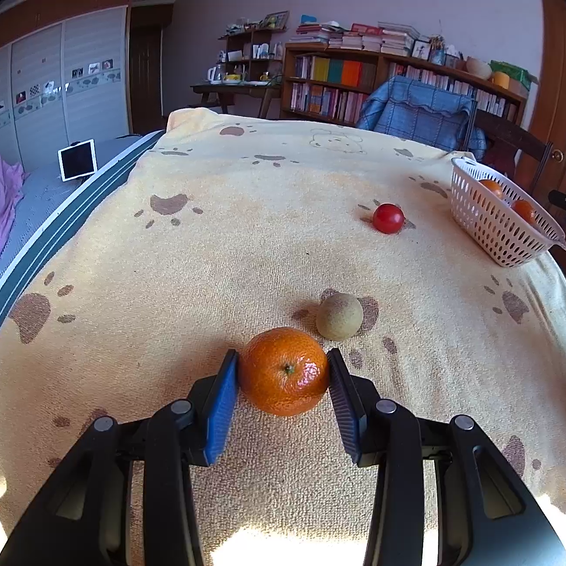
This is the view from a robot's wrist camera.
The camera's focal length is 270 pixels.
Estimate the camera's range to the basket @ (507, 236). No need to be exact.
20 centimetres.
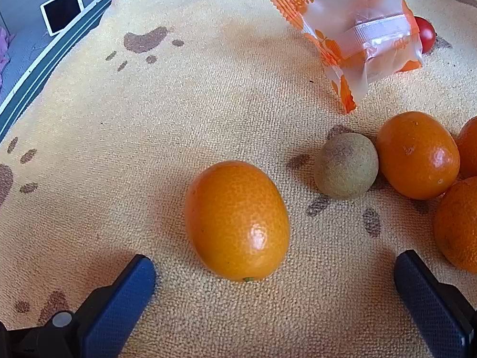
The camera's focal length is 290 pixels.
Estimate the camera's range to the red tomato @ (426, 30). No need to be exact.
17 centimetres.
